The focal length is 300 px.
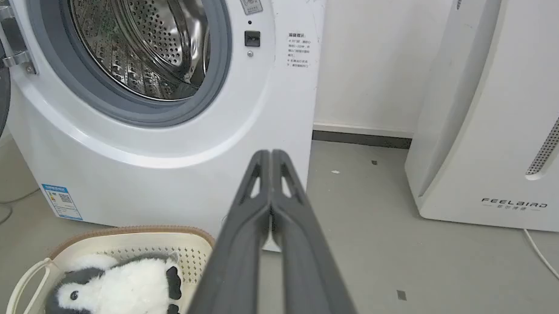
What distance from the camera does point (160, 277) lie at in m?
0.498

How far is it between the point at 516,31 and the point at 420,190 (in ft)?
1.356

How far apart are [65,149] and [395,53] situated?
2.822ft

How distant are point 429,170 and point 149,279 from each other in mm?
645

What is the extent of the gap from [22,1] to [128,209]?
42.9 cm

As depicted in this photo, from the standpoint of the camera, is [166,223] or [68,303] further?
[166,223]

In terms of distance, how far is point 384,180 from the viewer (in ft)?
3.002

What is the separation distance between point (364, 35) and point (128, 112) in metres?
0.660

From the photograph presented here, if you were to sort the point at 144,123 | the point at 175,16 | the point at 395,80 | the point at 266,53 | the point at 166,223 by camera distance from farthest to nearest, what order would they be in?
the point at 395,80 → the point at 175,16 → the point at 166,223 → the point at 144,123 → the point at 266,53

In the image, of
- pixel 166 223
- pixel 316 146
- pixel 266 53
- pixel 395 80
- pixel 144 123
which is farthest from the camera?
pixel 316 146

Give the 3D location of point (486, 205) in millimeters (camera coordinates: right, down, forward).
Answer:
(481, 112, 708)

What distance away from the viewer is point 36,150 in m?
0.583

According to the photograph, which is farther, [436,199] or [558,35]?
[436,199]

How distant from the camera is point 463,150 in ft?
2.058

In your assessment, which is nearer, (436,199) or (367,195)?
(436,199)

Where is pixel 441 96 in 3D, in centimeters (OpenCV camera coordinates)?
(36.1, -13.6, 67.0)

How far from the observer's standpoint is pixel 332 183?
901mm

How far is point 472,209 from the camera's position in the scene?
2.377ft

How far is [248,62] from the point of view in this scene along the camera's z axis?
1.423 ft

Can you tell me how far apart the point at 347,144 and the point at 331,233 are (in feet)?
1.347

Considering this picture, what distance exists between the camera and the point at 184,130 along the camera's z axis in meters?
0.523

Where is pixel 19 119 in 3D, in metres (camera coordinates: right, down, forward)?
(-0.507, -0.072, 0.541)

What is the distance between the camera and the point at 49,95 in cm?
52.0
